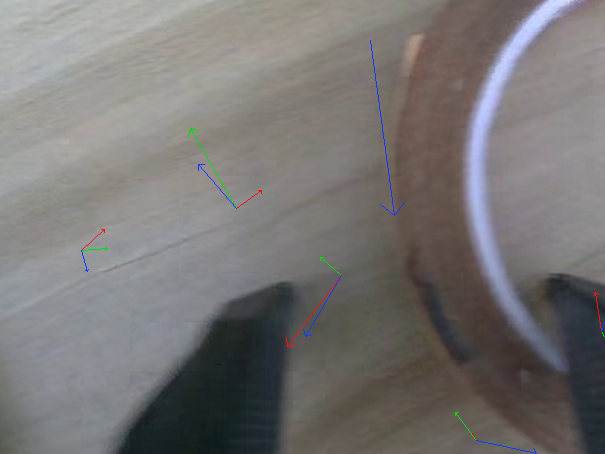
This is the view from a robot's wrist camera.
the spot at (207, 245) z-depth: 4.5 in
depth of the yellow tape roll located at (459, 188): 4.0 in
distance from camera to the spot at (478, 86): 4.1 in
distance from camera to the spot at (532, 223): 4.3 in
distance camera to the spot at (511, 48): 4.0 in
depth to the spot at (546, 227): 4.3 in
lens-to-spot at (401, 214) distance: 4.2 in
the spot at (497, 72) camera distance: 4.0 in
